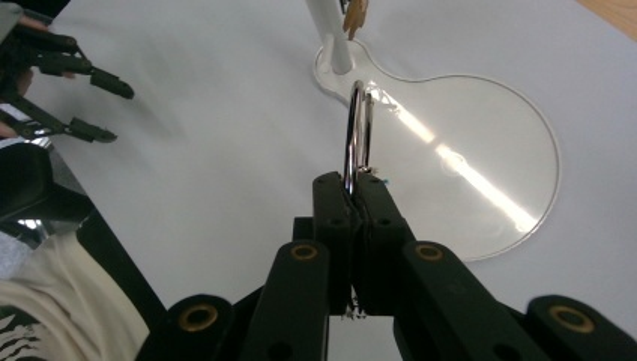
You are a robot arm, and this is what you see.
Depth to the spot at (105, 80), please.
31.7 cm
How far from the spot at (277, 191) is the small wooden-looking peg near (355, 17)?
18.0 cm
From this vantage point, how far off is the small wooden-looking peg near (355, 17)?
28.0 cm
